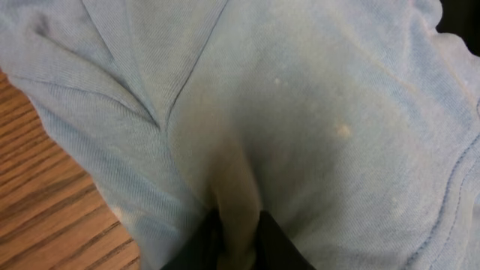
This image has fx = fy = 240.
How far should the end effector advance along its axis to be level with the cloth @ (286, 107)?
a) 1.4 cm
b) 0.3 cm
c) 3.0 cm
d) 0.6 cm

c) 3.0 cm

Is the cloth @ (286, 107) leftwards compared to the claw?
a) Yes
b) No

b) No

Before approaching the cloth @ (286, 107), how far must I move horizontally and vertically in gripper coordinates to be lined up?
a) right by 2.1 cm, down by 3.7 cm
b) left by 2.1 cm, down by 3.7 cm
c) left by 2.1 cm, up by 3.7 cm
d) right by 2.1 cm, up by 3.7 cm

d) right by 2.1 cm, up by 3.7 cm

